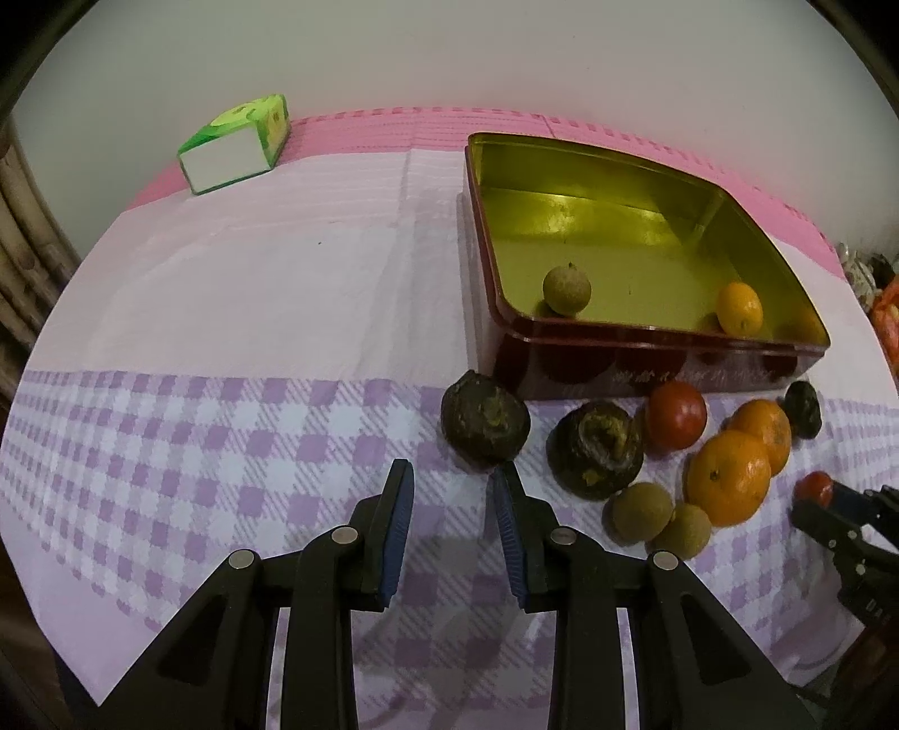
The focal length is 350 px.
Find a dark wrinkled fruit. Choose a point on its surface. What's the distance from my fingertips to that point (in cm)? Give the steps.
Where the fingertips would meet: pixel (449, 470), depth ≈ 13.1 cm
Dark wrinkled fruit: pixel (485, 421), depth ≈ 12.1 cm
Ahead = object depth - fingertip depth = 12.1 - 13.1 = -1.0 cm
Right of the fingertips ≈ 1.3 cm
Down from the fingertips ≈ -2.0 cm
Straight-line distance = sqrt(ahead^2 + right^2 + down^2) = sqrt((-1.0)^2 + 1.3^2 + (-2.0)^2) = 2.6 cm
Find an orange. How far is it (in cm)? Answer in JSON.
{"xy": [729, 475], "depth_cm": 10.0}
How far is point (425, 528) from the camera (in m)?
0.12
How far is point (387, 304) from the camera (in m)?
0.17
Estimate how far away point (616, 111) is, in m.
0.32
